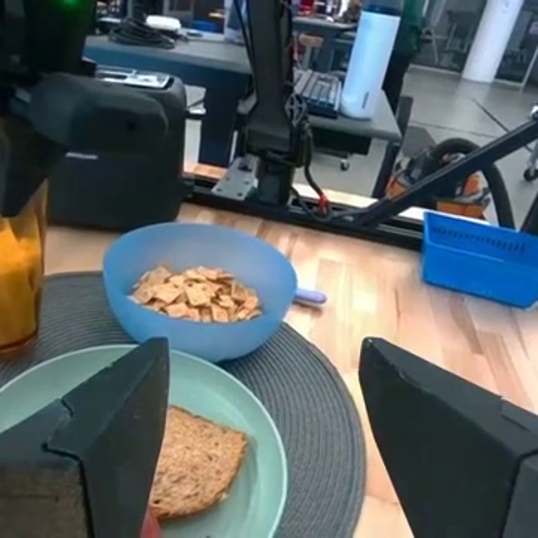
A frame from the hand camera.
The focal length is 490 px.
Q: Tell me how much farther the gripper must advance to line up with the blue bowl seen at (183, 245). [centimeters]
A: around 38.9 centimeters
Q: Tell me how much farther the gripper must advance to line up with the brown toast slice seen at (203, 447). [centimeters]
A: around 16.2 centimeters
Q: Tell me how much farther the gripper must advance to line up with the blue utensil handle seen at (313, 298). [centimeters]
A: around 38.5 centimeters
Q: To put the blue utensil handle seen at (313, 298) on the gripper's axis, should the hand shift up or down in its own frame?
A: down
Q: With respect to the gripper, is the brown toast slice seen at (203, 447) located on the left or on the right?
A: left
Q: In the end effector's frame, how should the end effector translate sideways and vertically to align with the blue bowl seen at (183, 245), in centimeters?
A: left 5.2 centimeters / down 8.9 centimeters
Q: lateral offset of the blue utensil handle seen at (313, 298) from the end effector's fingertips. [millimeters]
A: right 86 millimeters
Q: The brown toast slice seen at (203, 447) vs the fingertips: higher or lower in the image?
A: lower
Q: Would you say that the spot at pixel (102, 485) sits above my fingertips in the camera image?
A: no
